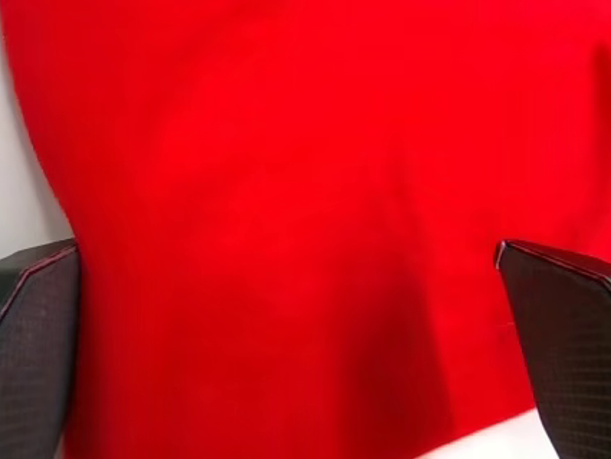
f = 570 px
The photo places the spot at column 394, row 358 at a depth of 10.7 cm.
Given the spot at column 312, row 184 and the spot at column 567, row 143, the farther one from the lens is the spot at column 567, row 143.
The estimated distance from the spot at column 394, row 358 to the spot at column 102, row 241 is 5.7 cm.
